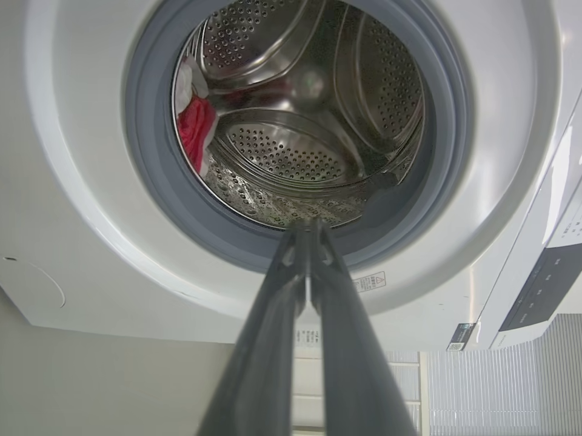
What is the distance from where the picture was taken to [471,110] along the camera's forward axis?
262 millimetres

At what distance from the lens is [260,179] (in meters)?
0.742

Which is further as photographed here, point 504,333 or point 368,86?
point 368,86

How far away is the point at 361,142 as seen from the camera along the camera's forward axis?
674 millimetres

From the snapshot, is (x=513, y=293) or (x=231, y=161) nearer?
(x=513, y=293)

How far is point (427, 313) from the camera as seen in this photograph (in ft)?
1.276

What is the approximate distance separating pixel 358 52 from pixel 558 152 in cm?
42.8

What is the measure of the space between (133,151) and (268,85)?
0.389 m

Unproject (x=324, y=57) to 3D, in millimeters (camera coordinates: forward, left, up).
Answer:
(586, -66, 321)

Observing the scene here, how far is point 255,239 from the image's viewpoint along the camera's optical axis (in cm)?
41.6

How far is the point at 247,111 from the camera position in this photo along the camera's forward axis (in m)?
0.669

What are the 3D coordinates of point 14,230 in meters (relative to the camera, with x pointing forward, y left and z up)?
(0.387, 0.345, -0.015)

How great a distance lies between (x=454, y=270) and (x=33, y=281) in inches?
22.50

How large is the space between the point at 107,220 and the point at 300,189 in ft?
1.547

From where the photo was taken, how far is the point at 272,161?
2.371 feet

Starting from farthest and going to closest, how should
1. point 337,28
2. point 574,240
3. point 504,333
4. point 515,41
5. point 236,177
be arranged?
point 236,177
point 337,28
point 504,333
point 574,240
point 515,41

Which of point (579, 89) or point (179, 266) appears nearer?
point (579, 89)

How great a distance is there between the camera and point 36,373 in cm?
55.6

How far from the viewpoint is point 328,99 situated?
2.079ft

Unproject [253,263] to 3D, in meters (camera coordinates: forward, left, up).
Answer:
(0.394, 0.049, -0.059)

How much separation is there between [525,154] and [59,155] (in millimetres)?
473

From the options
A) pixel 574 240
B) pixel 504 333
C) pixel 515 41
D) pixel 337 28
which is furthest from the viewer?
pixel 337 28

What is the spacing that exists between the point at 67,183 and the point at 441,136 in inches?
15.58
